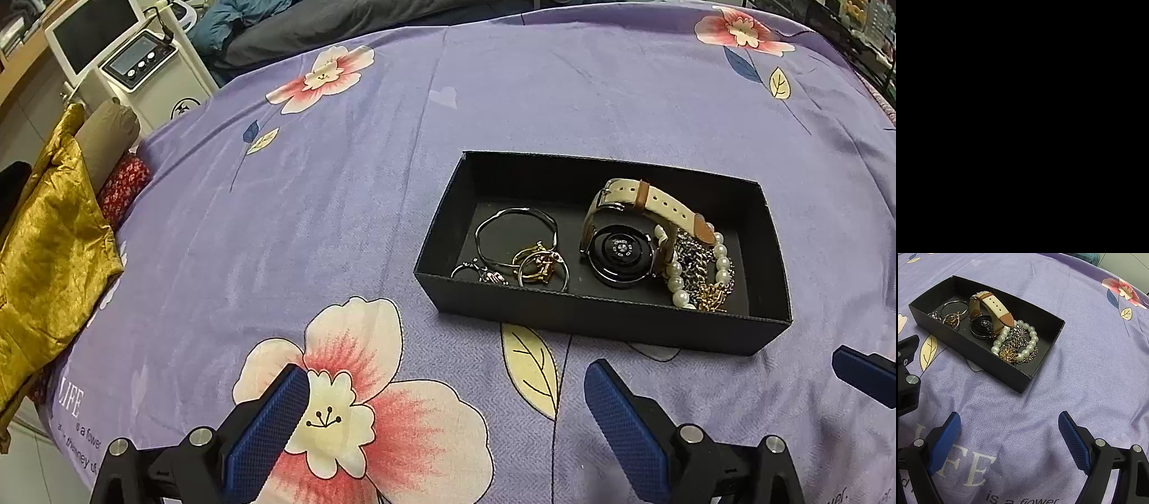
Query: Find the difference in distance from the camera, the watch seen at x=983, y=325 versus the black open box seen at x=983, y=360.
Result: about 3 cm
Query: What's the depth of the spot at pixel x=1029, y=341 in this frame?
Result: about 19 cm
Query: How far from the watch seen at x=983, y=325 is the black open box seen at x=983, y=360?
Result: about 6 cm
